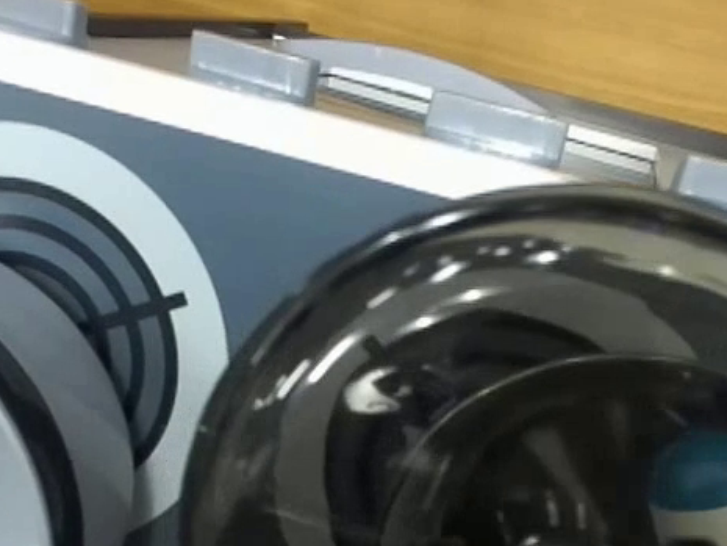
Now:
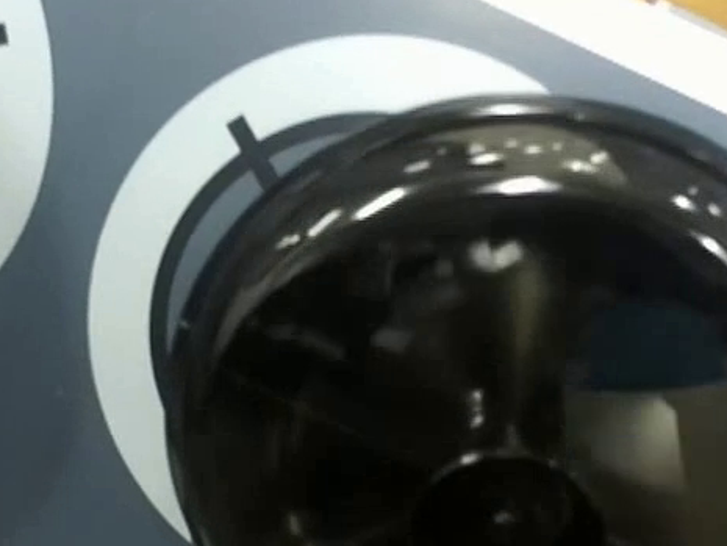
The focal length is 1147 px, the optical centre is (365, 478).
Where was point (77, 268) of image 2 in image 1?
hidden
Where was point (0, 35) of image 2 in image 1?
[181, 300]
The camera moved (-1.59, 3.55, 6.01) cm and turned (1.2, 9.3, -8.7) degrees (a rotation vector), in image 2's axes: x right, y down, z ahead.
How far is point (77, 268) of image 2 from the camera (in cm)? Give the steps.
In image 1: hidden, so can't triangulate
Depth by eye ~ 23.3 cm
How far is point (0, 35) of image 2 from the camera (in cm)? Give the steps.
In image 1: (181, 300)
Lens distortion: small
With the camera's turn undone = (181, 300) rotated by (-1.2, -9.3, 8.7) degrees = (14, 277)
Disparity in y = 277 - 35 = 242 px
Pixels from centre = 277 - 478 = -201 px
Depth = (focal length * move down - pixels from centre * move ahead) / disparity = (1147 * 3.55 - (-201) * 6.01) / 242 = (4071.85 - (-1208.01)) / 242 = 5279.86 / 242 = 21.8 cm
